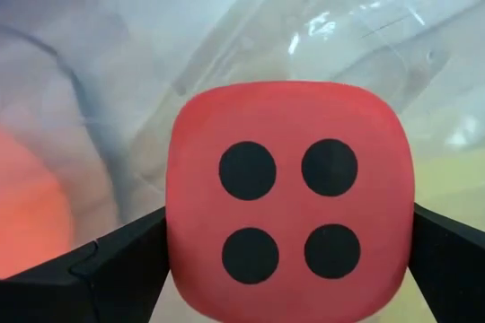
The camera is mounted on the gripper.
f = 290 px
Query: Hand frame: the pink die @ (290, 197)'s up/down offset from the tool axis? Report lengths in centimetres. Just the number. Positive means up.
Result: 2.0
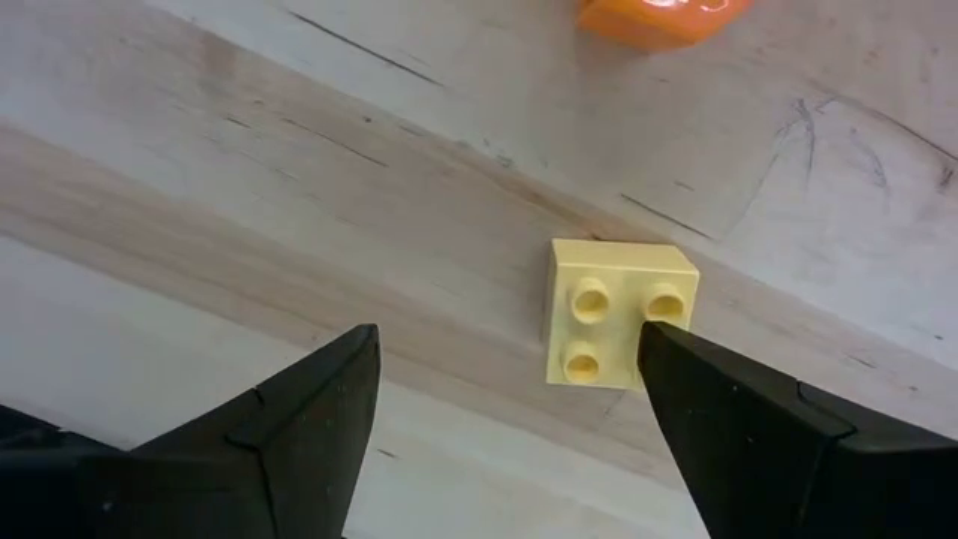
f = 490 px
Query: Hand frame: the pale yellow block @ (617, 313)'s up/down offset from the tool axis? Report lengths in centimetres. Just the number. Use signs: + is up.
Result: 0.8
